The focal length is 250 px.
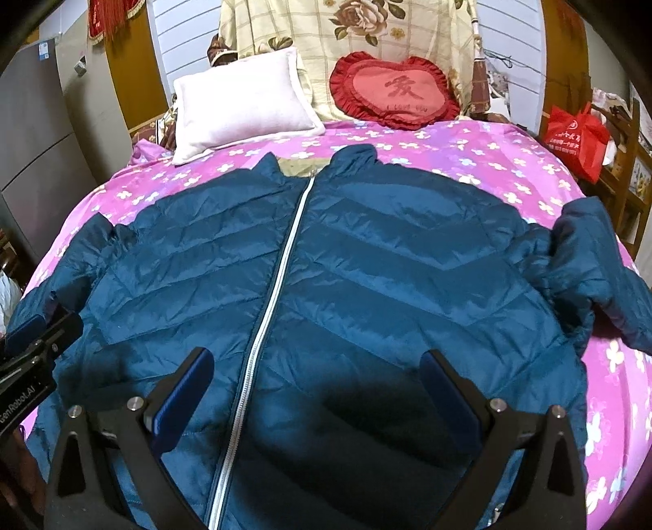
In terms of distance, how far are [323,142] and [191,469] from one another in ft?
1.915

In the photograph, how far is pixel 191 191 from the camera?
0.322 m

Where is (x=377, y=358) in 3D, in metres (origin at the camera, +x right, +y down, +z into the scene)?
(0.040, 0.051, 0.150)

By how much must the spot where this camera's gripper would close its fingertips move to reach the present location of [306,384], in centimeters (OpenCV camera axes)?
(-0.6, 2.9, 1.6)

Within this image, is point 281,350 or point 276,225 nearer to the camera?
point 281,350

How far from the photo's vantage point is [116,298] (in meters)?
0.213

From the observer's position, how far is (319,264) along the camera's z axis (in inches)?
8.77

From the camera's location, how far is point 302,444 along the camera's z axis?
119 millimetres

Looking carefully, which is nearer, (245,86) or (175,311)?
(175,311)

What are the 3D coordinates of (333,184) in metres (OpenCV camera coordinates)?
(0.024, -0.117, 0.295)

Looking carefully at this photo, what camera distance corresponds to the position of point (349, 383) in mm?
140

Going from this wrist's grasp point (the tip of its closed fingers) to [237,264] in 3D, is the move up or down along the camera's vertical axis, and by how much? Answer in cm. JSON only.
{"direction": "up", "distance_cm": 5.0}

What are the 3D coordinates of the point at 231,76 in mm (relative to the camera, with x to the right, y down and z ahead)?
(-248, -605, 532)

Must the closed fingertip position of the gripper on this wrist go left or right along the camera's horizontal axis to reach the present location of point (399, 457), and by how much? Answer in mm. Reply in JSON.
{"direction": "right", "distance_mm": 45}

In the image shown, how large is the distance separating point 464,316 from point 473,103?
860 millimetres

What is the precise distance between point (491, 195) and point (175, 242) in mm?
410

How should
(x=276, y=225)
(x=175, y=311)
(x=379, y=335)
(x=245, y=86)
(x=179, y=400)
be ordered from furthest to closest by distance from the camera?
(x=245, y=86)
(x=276, y=225)
(x=175, y=311)
(x=379, y=335)
(x=179, y=400)

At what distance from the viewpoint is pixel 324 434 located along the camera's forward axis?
0.121 metres

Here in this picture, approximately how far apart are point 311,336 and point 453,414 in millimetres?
114

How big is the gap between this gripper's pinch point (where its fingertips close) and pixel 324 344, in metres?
0.036

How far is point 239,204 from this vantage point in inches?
11.70

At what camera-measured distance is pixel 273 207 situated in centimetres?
28.6

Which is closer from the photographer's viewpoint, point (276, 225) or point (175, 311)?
point (175, 311)

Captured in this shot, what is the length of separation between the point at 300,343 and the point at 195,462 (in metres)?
0.111

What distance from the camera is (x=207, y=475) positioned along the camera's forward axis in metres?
0.108

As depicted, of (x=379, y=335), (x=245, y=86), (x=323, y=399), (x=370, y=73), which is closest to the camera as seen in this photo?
(x=323, y=399)

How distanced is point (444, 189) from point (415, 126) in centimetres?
55.0
